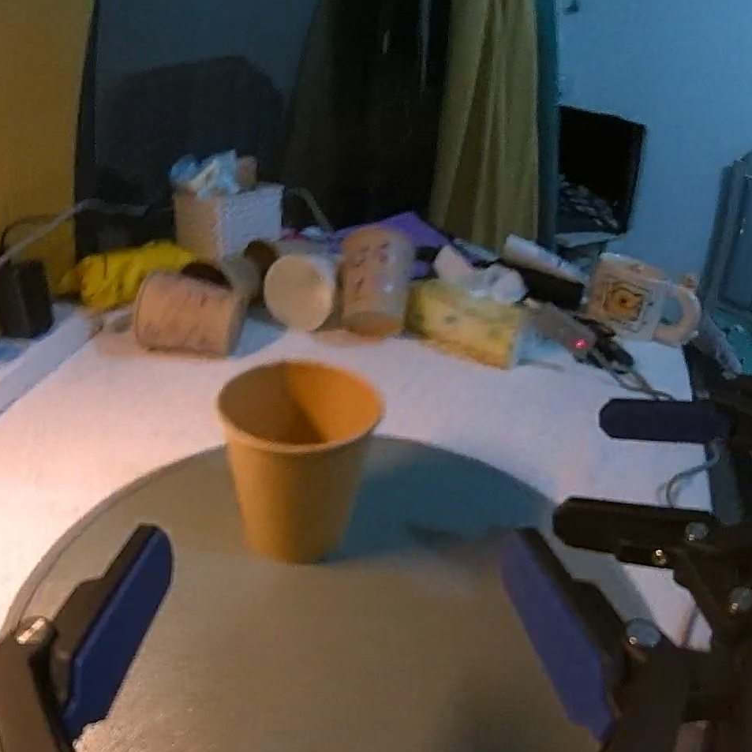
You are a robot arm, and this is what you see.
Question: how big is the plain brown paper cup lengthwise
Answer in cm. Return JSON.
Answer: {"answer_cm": 10}

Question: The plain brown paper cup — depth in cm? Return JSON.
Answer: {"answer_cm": 18}

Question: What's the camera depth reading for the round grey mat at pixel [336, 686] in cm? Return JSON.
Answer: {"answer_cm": 17}

